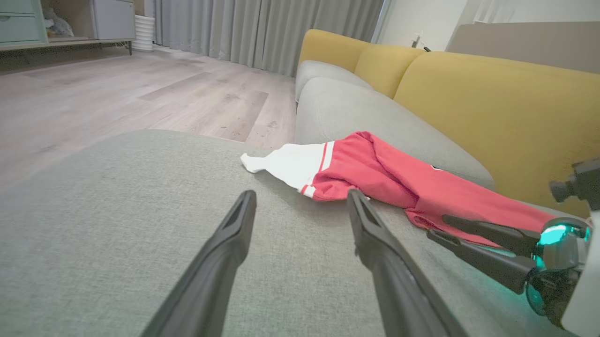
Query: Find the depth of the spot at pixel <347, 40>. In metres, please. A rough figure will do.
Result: about 2.47 metres
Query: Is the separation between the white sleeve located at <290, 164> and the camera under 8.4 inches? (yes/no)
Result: no
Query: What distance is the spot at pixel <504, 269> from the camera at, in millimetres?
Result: about 165 millimetres
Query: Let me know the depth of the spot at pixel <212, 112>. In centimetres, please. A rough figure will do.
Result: about 144 centimetres
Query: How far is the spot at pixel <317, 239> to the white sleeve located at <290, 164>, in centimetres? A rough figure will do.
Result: about 12 centimetres
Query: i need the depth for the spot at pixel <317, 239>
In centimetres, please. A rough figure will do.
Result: about 22 centimetres
